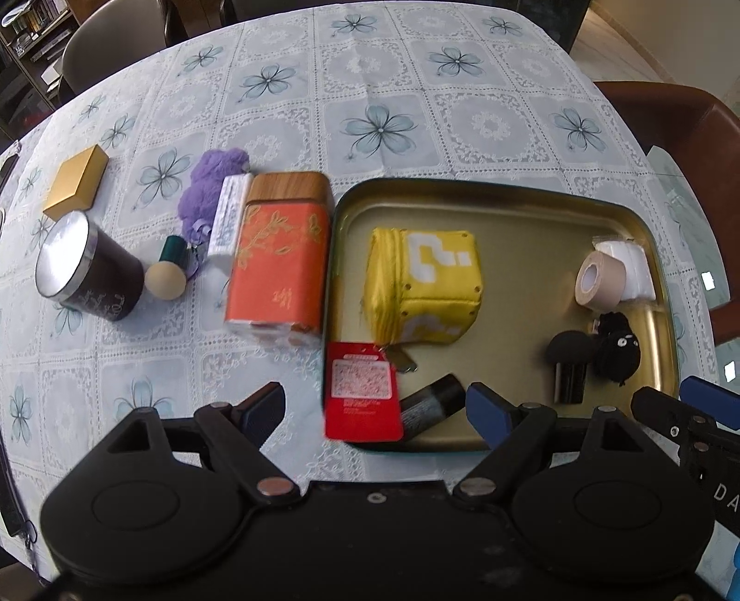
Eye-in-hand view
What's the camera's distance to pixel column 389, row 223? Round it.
29 cm

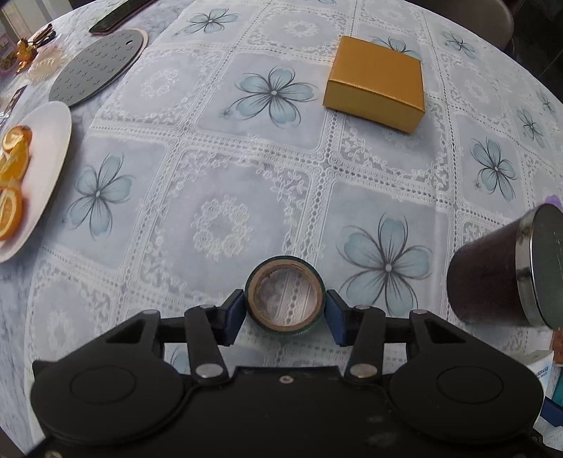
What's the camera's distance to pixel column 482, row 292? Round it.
14 cm

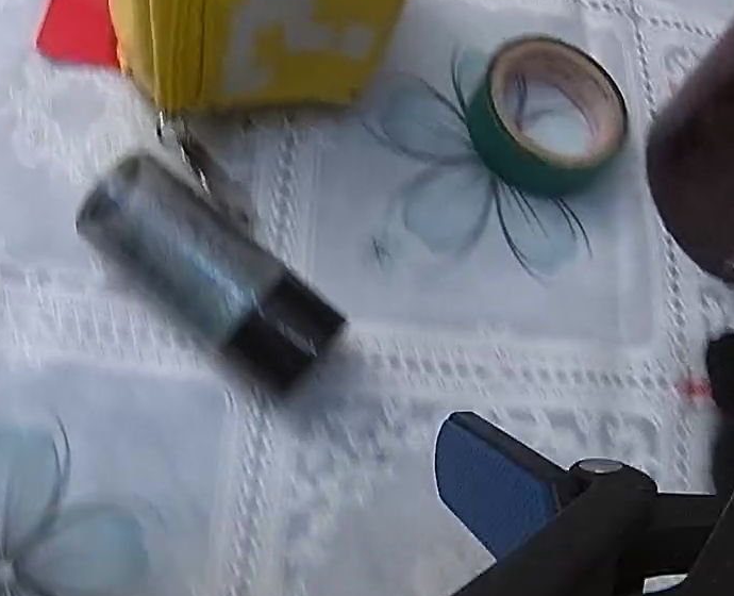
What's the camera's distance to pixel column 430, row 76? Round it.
25 cm

